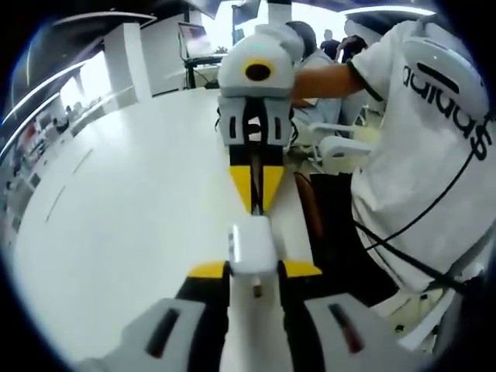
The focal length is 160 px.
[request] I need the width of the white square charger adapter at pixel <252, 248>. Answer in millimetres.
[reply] 34 mm
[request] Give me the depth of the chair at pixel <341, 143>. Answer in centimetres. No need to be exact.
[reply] 42 cm
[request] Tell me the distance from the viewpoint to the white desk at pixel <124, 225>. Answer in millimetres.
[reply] 162 mm
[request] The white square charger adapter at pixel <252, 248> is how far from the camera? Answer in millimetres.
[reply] 113 mm
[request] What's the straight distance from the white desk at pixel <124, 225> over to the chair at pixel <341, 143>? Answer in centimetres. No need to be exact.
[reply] 54 cm
